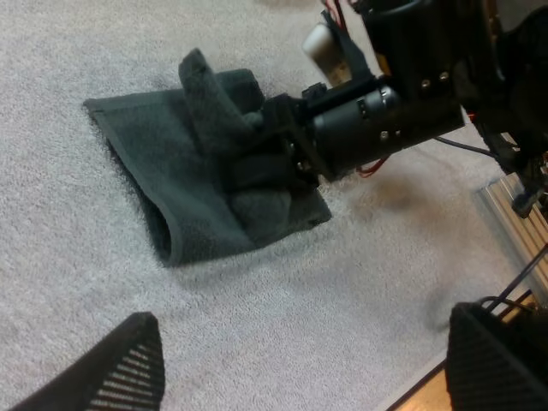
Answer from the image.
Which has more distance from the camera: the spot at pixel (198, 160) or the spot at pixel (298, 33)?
The spot at pixel (298, 33).
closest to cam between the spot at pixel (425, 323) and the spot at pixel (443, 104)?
The spot at pixel (443, 104).
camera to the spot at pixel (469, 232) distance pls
Roughly 57.7 cm.
